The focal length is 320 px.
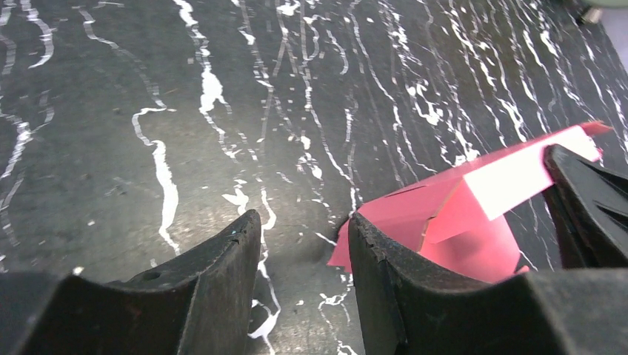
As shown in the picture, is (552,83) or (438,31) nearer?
(438,31)

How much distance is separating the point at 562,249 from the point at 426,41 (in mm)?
222

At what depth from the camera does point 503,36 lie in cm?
38.8

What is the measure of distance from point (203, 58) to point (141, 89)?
0.044 metres

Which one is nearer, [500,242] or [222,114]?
[222,114]

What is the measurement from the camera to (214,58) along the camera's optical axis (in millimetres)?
204

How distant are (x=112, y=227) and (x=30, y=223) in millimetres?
31

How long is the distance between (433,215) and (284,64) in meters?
0.147

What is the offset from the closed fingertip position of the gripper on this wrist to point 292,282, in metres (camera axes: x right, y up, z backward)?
(-0.006, -0.041, -0.035)

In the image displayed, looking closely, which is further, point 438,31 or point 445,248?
point 438,31

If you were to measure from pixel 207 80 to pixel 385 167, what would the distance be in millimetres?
138

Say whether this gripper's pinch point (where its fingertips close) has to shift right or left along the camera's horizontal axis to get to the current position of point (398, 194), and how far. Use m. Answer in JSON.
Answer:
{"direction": "right", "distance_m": 0.056}

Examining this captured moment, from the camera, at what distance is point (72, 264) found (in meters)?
0.143

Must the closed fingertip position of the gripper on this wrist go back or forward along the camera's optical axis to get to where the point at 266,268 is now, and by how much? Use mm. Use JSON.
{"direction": "forward", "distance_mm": 31}

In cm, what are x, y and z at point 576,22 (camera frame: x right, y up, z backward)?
(43.2, 25.4, -50.9)

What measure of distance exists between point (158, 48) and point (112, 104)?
46mm

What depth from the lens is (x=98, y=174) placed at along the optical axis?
0.516 ft

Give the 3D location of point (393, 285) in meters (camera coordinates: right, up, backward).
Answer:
(0.019, -0.024, -0.073)

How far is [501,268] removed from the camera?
0.862 ft

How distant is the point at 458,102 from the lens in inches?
12.08

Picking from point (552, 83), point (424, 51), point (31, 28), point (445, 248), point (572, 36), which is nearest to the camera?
point (31, 28)

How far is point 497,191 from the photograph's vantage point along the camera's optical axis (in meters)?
0.150

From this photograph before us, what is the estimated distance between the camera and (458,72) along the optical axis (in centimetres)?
32.2

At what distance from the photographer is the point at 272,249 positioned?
18.5 cm

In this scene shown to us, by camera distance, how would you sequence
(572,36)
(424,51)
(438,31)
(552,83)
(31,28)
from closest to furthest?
(31,28) < (424,51) < (438,31) < (552,83) < (572,36)

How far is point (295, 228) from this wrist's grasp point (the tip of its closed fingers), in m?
0.048

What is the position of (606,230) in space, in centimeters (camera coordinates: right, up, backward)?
(15.2, -2.5, -16.1)
